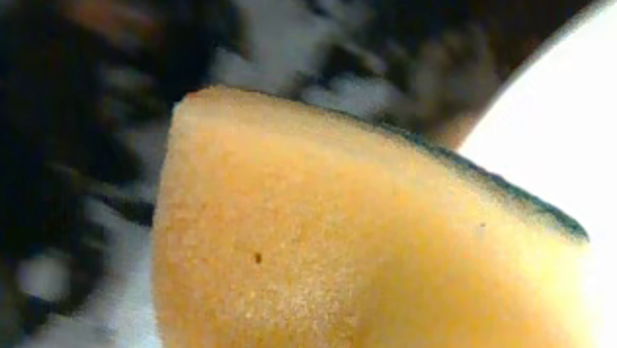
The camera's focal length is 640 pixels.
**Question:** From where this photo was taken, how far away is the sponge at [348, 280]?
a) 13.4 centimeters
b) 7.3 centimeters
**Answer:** b

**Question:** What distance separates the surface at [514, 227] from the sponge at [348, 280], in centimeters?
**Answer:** 2.1 centimeters

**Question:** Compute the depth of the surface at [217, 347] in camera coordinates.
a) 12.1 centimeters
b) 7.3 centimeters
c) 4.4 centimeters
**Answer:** b

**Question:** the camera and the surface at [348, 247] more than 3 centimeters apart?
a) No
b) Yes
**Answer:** b

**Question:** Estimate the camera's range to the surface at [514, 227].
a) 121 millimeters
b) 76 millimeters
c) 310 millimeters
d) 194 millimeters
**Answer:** b

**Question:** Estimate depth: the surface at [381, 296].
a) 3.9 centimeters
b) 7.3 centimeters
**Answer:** b

